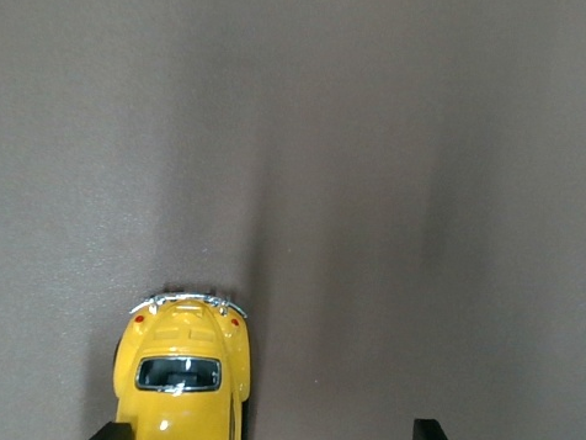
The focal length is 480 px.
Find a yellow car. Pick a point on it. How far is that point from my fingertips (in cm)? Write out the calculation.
Where the fingertips would meet: pixel (274, 430), depth ~ 16.4 cm
Yellow car: pixel (181, 355), depth ~ 15.0 cm
Ahead = object depth - fingertip depth = 15.0 - 16.4 = -1.4 cm
Right of the fingertips ~ -2.8 cm
Down from the fingertips ~ -2.9 cm
Total distance = sqrt(ahead**2 + right**2 + down**2) = sqrt((-1.4)**2 + (-2.8)**2 + (-2.9)**2) = 4.3 cm
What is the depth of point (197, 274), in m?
0.177
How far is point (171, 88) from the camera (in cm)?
17.4
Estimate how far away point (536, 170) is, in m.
0.198
